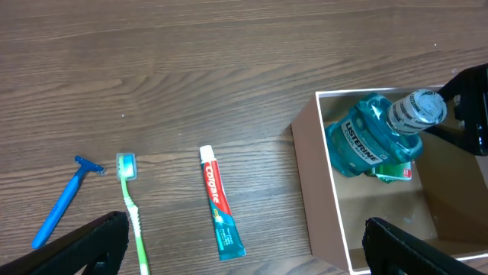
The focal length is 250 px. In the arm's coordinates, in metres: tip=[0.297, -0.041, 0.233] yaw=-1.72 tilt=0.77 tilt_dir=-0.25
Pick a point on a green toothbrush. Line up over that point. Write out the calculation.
Green toothbrush: pixel (131, 206)
Spot straight below the gripper: (226, 220)
Offset right in the image ≈ -0.120 m
Offset up in the image ≈ 0.014 m
Image right, in the arm's axes = (cos(yaw), sin(yaw)) = (cos(-1.72), sin(-1.72)) = (-0.149, -0.989)
Image up, in the arm's axes = (-sin(yaw), cos(yaw)) = (0.989, -0.149)
Move = offset right × image right + offset up × image up = -0.120 × (-0.149, -0.989) + 0.014 × (0.989, -0.149) = (0.032, 0.117) m
New position = tip + move = (0.297, -0.041) + (0.032, 0.117) = (0.329, 0.076) m
Distance to move = √(0.032² + 0.117²) = 0.121 m
Lined up already (within 0.02 m)? 0.121 ≥ 0.02, so no
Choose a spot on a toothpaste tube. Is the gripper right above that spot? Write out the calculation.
Toothpaste tube: pixel (221, 202)
Spot straight below the gripper: (226, 220)
Offset right in the image ≈ -0.007 m
Offset up in the image ≈ 0.020 m
Image right, in the arm's axes = (cos(yaw), sin(yaw)) = (cos(-1.72), sin(-1.72)) = (-0.149, -0.989)
Image up, in the arm's axes = (-sin(yaw), cos(yaw)) = (0.989, -0.149)
Move = offset right × image right + offset up × image up = -0.007 × (-0.149, -0.989) + 0.020 × (0.989, -0.149) = (0.021, 0.004) m
New position = tip + move = (0.297, -0.041) + (0.021, 0.004) = (0.318, -0.037) m
Distance to move = √(0.021² + 0.004²) = 0.021 m
Lined up (within 0.02 m)? 0.021 ≥ 0.02, so no
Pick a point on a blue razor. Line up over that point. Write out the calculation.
Blue razor: pixel (65, 200)
Spot straight below the gripper: (226, 220)
Offset right in the image ≈ -0.199 m
Offset up in the image ≈ 0.020 m
Image right, in the arm's axes = (cos(yaw), sin(yaw)) = (cos(-1.72), sin(-1.72)) = (-0.149, -0.989)
Image up, in the arm's axes = (-sin(yaw), cos(yaw)) = (0.989, -0.149)
Move = offset right × image right + offset up × image up = -0.199 × (-0.149, -0.989) + 0.020 × (0.989, -0.149) = (0.049, 0.194) m
New position = tip + move = (0.297, -0.041) + (0.049, 0.194) = (0.346, 0.153) m
Distance to move = √(0.049² + 0.194²) = 0.200 m
Lined up already (within 0.02 m)? 0.200 ≥ 0.02, so no
